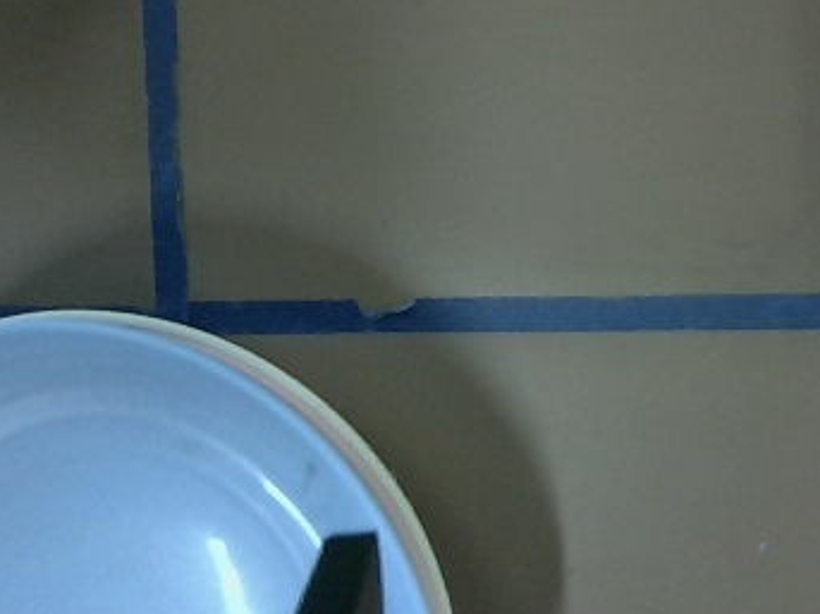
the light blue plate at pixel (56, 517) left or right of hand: left
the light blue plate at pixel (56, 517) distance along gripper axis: 15.0 centimeters
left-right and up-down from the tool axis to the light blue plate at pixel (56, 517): 14.9 centimeters left; 5.5 centimeters down
